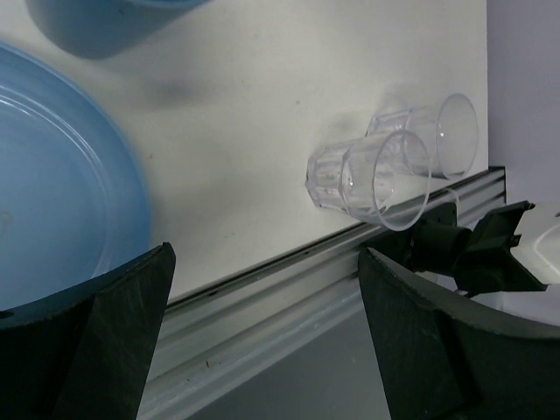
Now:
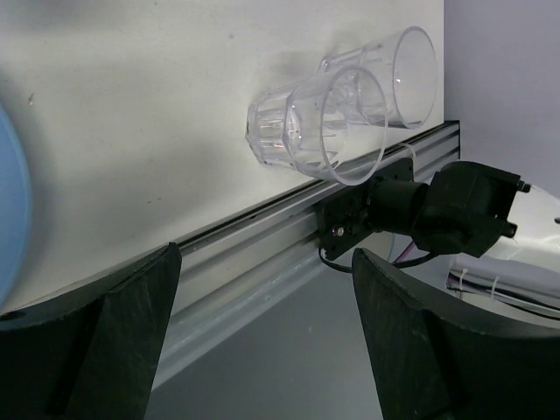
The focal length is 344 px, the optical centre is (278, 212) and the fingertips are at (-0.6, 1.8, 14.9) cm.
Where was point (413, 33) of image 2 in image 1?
[455, 99]
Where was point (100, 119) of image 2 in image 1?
[195, 171]
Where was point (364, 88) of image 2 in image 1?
[410, 144]
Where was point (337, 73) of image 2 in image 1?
[386, 137]
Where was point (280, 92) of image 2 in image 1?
[337, 148]
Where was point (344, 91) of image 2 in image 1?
[392, 146]
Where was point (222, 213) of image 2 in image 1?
[284, 248]
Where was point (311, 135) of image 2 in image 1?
[361, 183]
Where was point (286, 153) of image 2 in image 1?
[340, 199]
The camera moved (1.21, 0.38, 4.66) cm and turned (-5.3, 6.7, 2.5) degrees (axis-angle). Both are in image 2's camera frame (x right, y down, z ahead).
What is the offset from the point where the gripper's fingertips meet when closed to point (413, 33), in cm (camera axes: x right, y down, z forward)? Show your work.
Match in image 1: (455, 99)
Lens distortion: small
Without the rotation = (455, 99) rotated by (5.3, -6.7, -2.5) degrees = (406, 63)
Disparity in y = 63 - 33 = 30 px
Pixels from centre = 63 - 212 = -149 px
Depth = (focal length * move down - pixels from centre * move ahead) / disparity = (344 * 0.38 - (-149) * 4.66) / 30 = (130.72 - (-694.34)) / 30 = 825.06 / 30 = 27.5 cm
Right of the camera: about 10.9 cm
Down from the camera: about -14.5 cm
Offset = (right, down, depth) - fingertips = (10.9, -14.5, 27.5) - (-0.6, 1.8, 14.9) = (11.5, -16.3, 12.6) cm
Between the fingers? no
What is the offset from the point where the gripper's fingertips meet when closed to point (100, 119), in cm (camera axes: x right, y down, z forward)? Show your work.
Match in image 1: (195, 171)
Lens distortion: small
Without the rotation = (195, 171) rotated by (5.3, -6.7, -2.5) degrees = (147, 141)
Disparity in x = 147 - 100 = 47 px
Pixels from centre = 147 - 278 = -131 px
Depth = (focal length * move right - pixels from centre * move ahead) / disparity = (344 * 1.21 - (-131) * 4.66) / 47 = (416.24 - (-610.46)) / 47 = 1026.7 / 47 = 21.8 cm
Right of the camera: about -11.4 cm
Down from the camera: about -6.0 cm
Offset = (right, down, depth) - fingertips = (-11.4, -6.0, 21.8) - (-0.6, 1.8, 14.9) = (-10.8, -7.8, 6.9) cm
Between the fingers? no
